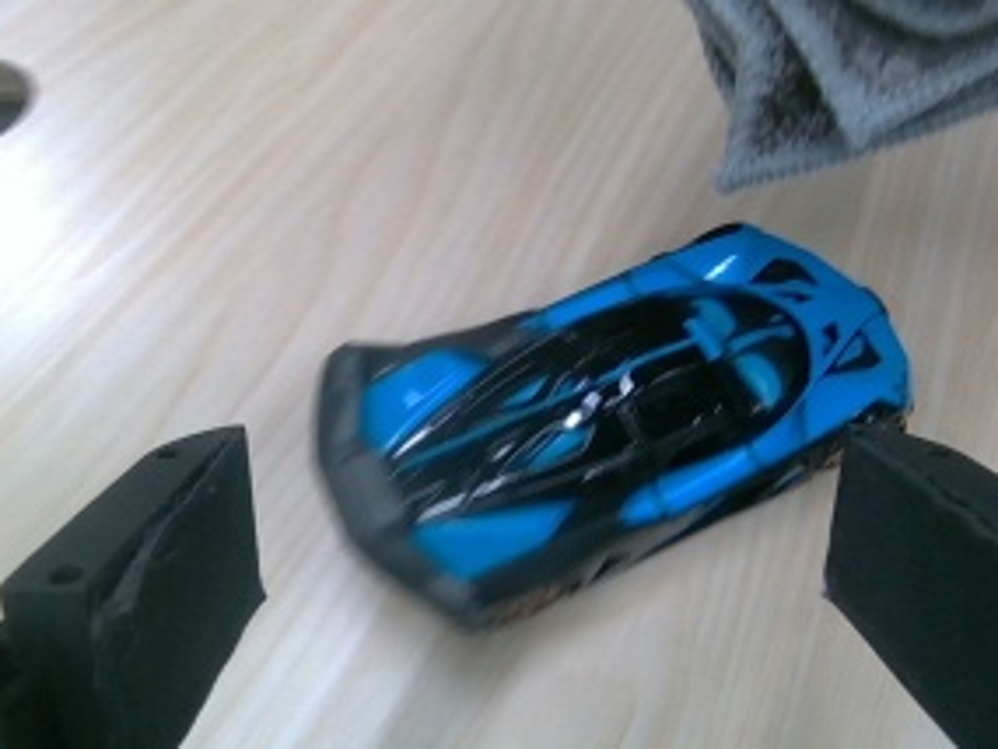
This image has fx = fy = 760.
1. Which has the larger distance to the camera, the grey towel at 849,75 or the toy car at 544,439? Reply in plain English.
In terms of distance to the camera, between the grey towel at 849,75 and the toy car at 544,439 the larger belongs to the toy car.
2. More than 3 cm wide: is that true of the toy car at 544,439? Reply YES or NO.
YES.
